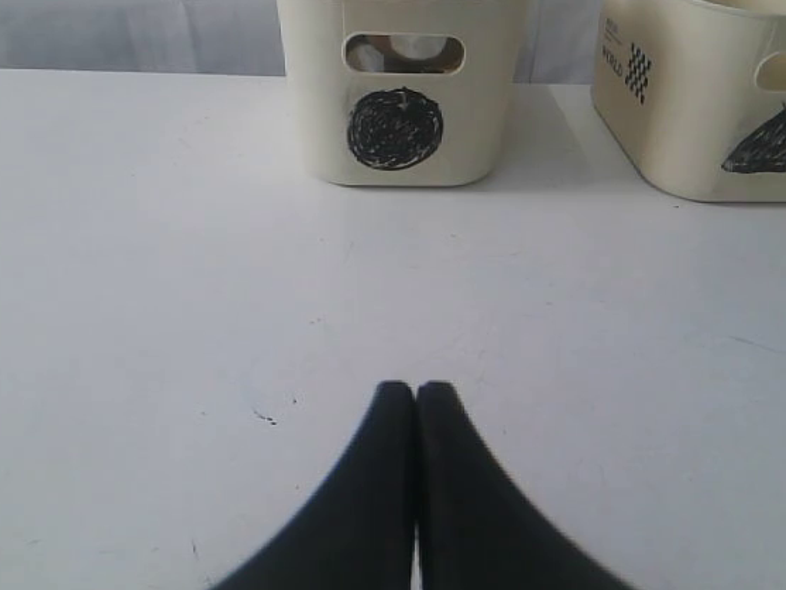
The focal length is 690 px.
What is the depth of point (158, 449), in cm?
31.4
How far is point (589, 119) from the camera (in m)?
0.63
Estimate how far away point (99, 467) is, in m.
0.30
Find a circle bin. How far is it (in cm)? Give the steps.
Position in the image: (374, 129)
Opposite edges: (287, 62), (515, 62)
Size in the image = 515 − 287 = 228 px
Real size ≈ 15.4 cm
Distance from the camera = focal length × real size ÷ size in the image = 690 × 15.4 ÷ 228 = 46.6 cm
